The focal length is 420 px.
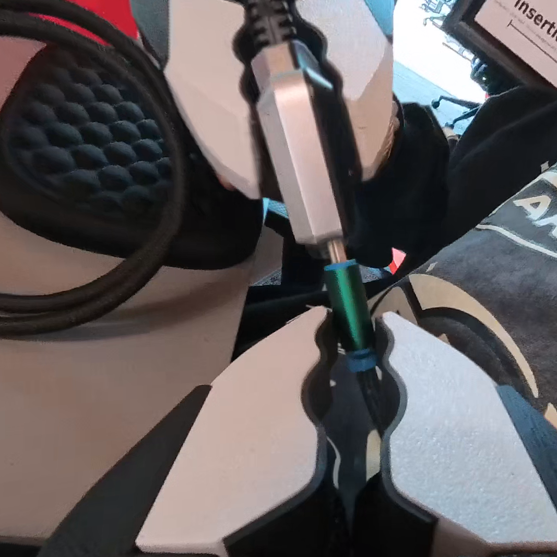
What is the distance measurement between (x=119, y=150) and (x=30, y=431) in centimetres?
14.6

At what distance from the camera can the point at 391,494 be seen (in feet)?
0.207

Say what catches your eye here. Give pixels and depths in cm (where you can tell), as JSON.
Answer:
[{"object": "silver switch", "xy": [301, 148], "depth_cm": 11.7}, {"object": "green HDMI plug", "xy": [347, 305], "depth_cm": 12.3}, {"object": "coiled black cable", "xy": [21, 303]}]

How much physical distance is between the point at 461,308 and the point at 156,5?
0.161 meters

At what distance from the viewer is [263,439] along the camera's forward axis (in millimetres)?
79

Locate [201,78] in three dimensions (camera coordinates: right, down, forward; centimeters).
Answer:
(-2.1, -6.0, 15.0)

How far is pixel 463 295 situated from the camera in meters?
0.177

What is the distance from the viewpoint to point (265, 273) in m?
0.253

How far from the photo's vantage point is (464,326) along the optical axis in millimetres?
165

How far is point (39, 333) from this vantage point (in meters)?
0.175

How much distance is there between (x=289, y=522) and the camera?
6.3 cm

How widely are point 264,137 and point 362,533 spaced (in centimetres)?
13.0

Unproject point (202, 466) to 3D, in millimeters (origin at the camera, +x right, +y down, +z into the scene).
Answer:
(-13, 34, 75)

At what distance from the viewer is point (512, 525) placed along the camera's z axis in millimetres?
54
